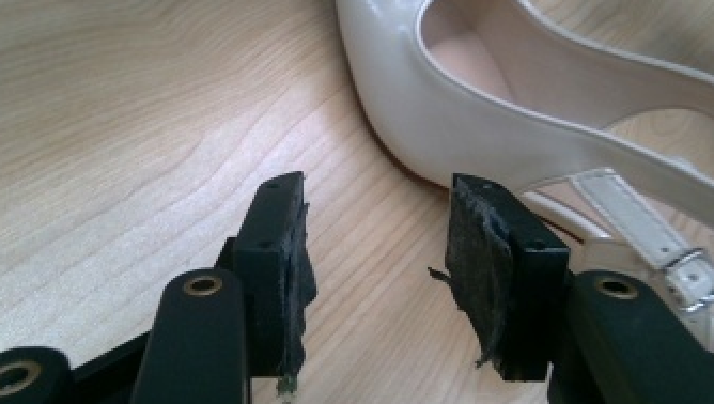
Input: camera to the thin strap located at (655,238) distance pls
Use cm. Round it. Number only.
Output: 11
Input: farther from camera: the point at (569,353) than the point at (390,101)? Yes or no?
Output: no
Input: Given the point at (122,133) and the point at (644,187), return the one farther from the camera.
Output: point at (122,133)
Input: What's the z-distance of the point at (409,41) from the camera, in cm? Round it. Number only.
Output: 16
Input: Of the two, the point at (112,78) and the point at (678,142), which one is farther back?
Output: point at (678,142)
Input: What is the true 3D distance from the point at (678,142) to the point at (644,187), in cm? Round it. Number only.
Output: 20
